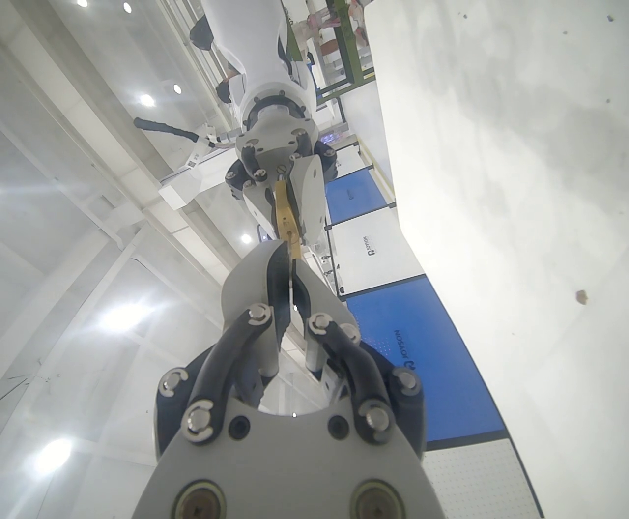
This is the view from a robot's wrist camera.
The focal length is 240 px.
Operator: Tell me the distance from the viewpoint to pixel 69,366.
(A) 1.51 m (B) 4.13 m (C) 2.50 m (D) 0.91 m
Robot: C
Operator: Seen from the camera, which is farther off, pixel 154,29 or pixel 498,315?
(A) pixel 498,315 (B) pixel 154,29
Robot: B
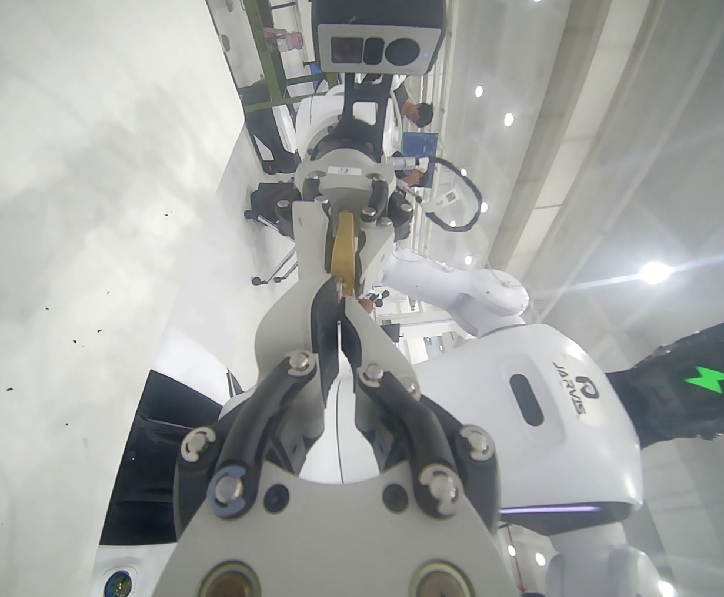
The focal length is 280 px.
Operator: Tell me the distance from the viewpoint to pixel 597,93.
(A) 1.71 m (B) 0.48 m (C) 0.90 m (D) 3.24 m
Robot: D
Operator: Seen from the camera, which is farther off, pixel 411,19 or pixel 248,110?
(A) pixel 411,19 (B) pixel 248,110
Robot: B
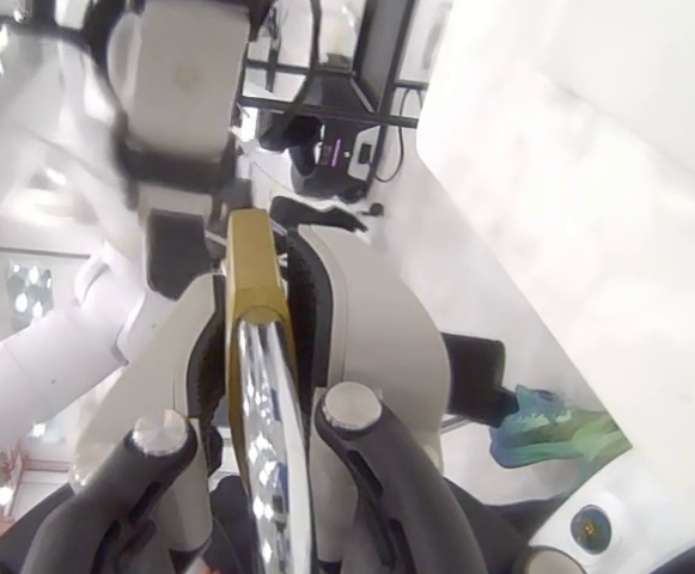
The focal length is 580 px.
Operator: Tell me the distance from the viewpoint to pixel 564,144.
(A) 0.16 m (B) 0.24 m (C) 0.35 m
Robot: C
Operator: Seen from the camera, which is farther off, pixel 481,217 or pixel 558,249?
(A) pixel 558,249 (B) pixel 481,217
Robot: B
